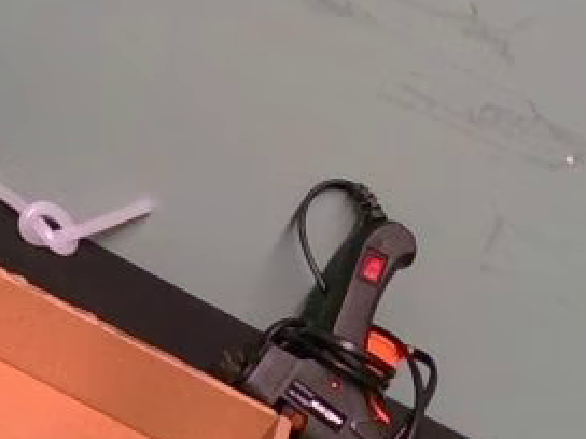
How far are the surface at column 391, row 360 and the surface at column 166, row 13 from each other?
0.181m
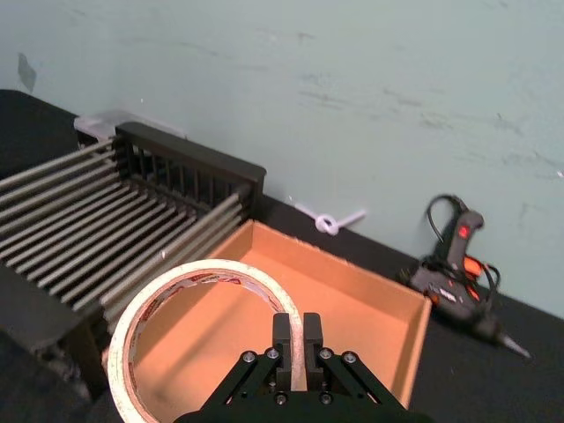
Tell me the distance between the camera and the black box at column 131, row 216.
0.414m
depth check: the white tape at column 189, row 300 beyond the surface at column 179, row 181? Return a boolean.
false
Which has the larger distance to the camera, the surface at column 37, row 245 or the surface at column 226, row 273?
the surface at column 37, row 245
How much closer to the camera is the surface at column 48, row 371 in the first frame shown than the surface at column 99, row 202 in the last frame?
0.097m
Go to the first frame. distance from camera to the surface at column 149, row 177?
0.411m
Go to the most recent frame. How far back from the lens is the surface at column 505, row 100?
0.304m
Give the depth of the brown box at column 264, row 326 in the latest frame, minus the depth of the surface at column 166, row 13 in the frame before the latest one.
-0.058m
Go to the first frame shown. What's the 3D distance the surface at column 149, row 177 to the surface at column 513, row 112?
0.170m
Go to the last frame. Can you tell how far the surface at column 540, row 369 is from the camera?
0.316m
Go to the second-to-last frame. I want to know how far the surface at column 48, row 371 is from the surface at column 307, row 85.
0.164m
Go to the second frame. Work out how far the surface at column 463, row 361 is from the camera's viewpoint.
0.314m
